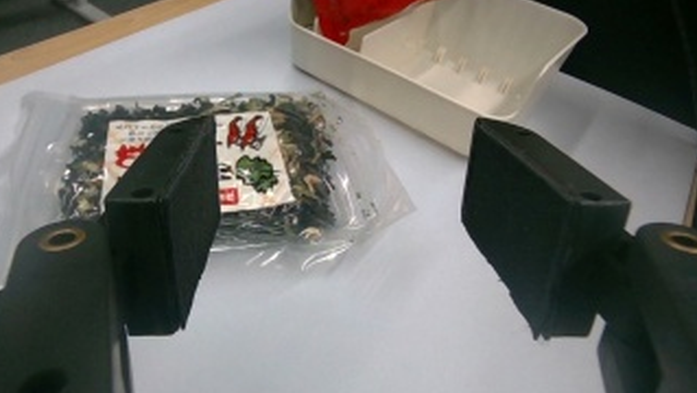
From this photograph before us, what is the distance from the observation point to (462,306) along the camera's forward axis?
306 mm

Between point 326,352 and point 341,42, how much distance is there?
0.908 feet

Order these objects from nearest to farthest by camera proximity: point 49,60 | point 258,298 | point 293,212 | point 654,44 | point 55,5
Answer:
point 258,298 → point 293,212 → point 49,60 → point 654,44 → point 55,5

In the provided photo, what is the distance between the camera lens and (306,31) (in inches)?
16.35

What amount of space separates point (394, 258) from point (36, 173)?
0.247 m

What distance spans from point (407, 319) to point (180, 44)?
13.73 inches

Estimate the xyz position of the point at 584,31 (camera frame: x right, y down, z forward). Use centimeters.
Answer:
(19.7, -13.9, 40.5)

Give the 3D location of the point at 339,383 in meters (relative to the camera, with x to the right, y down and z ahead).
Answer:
(-0.005, 0.100, 0.258)

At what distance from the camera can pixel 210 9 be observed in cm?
52.0

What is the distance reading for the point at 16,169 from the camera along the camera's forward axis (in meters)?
0.304

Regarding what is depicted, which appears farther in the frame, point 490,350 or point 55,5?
point 55,5

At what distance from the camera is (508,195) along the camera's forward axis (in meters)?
0.095

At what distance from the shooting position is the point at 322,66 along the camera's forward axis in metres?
0.434

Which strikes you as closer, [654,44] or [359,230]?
[359,230]

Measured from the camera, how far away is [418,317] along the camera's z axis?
0.295 meters

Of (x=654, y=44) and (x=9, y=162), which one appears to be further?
(x=654, y=44)

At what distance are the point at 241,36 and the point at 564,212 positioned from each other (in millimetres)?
471

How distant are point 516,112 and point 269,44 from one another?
26.0 cm

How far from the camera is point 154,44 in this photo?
0.451 m

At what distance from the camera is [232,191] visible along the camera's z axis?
307 mm

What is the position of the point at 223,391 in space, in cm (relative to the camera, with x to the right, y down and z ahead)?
(-6.4, 10.0, 24.3)

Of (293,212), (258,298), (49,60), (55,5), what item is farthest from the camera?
(55,5)
